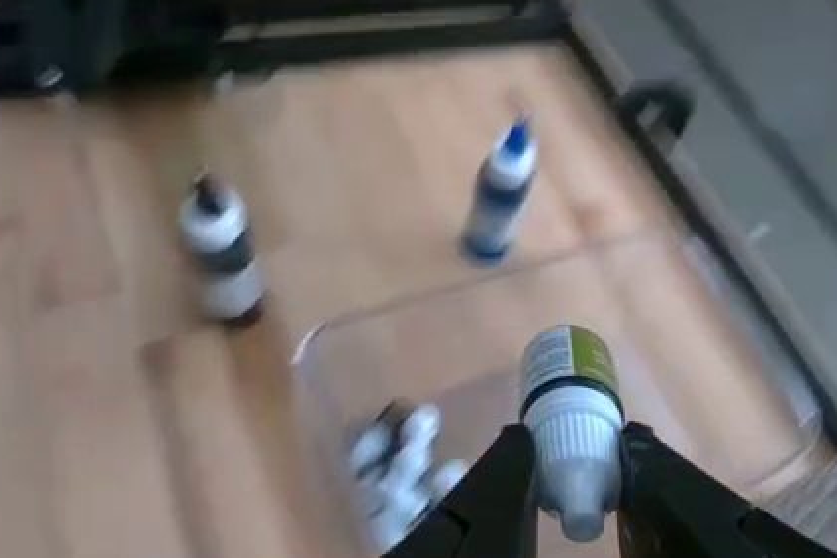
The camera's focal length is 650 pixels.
### Could you estimate how far the tiny food coloring bottle is from the camera?
11.1 cm

### How wide does the hand have to open to take the tiny food coloring bottle?
1.4 cm

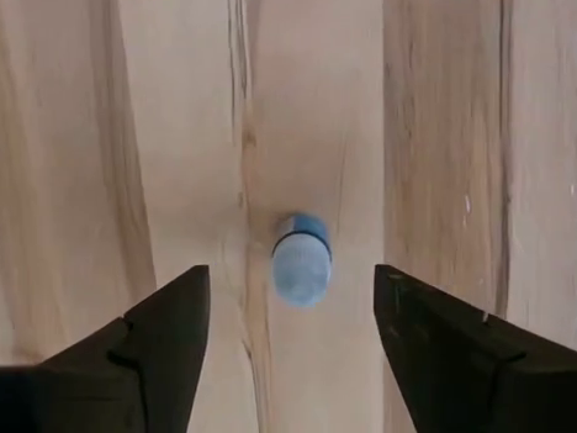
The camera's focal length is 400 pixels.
### Could you estimate how far the lone blue bottle is from the camera?
11.4 cm

### How wide does the hand have to open to take the lone blue bottle?
1.8 cm

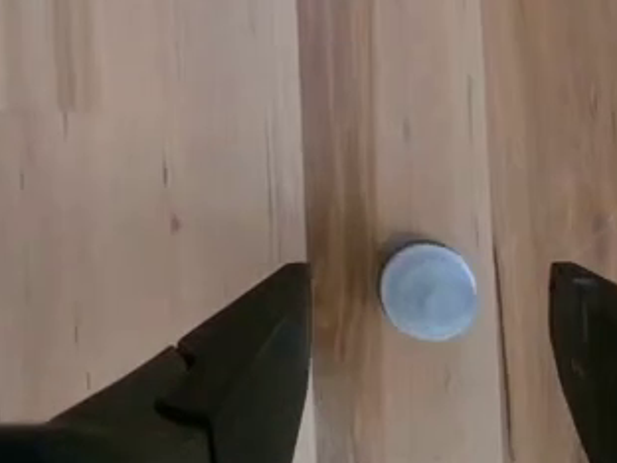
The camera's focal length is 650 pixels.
### Could you estimate how far the upright food coloring bottle is from the camera?
14.7 cm

### How wide does the hand have to open to take the upright food coloring bottle?
2.3 cm

